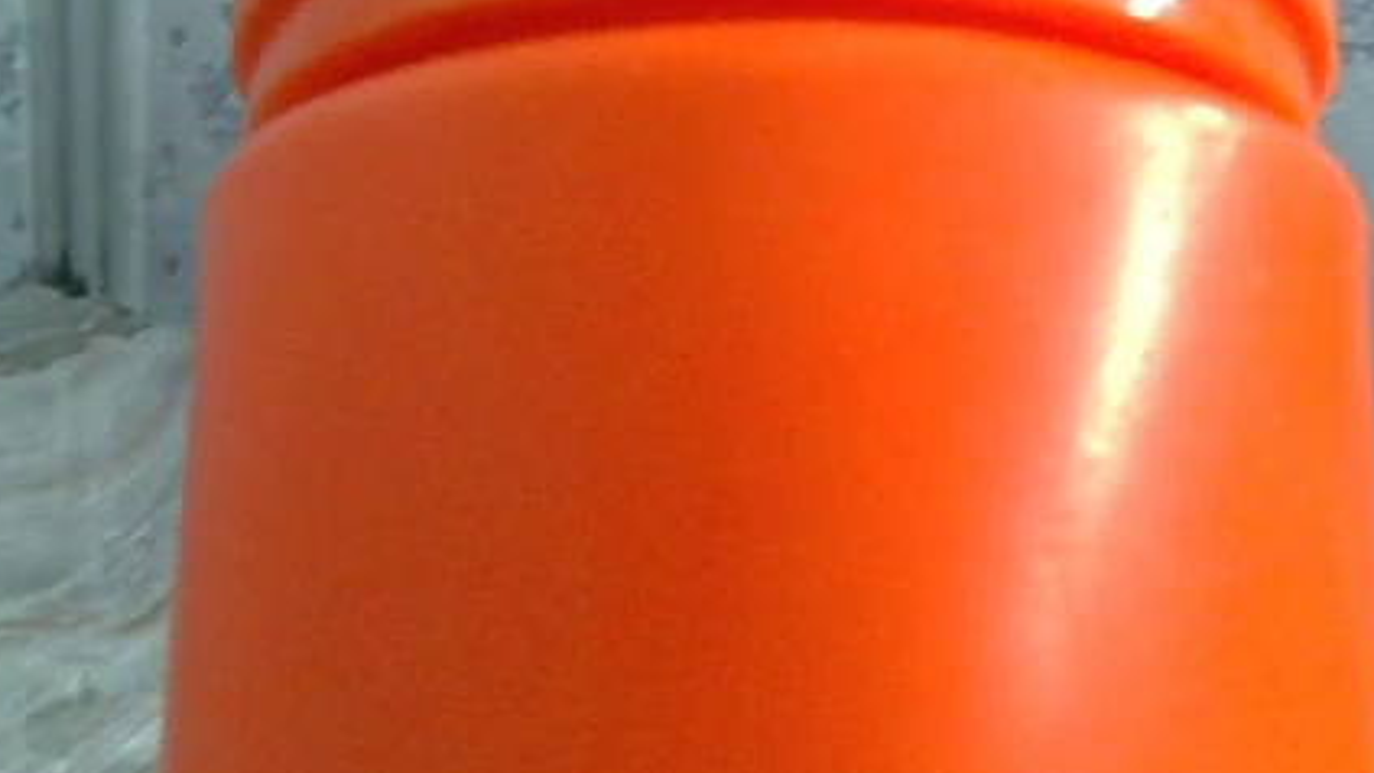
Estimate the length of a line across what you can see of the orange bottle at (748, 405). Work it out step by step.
Actual span ≈ 5.4 cm
Endpoints: (196, 405), (1372, 405)
Apparent span = 1372 − 196 = 1176 px
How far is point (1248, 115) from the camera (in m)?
0.054
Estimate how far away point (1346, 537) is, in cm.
5.6
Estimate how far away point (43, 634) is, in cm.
44.8
